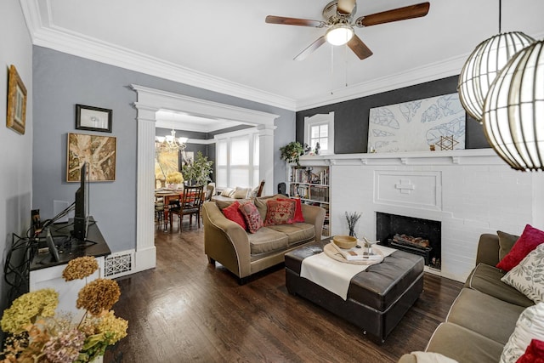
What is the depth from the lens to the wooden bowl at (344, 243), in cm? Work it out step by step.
Opposite edges: (332, 241), (357, 242)
Real size parallel to the image plane ≈ 26.6 cm
Size in pixels = sqrt((357 - 332)^2 + (242 - 241)^2) = 25 px
Focal length ≈ 240 px
Depth = focal length * real size / size in pixels = 240 * 26.6 / 25 = 255.4 cm
